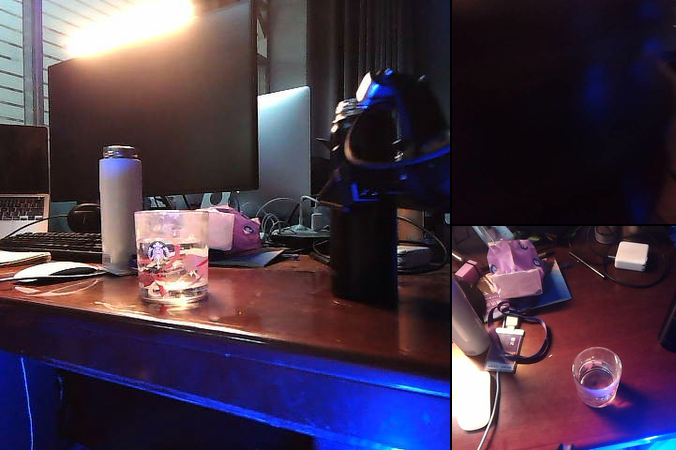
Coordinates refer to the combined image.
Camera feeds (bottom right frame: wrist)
The white computer mouse at (473, 402) lies to the gripper's left.
The lanyard card at (505, 348) lies to the gripper's left.
The approach-axis offset between the TCP and the lanyard card at (505, 348) is 15 in.
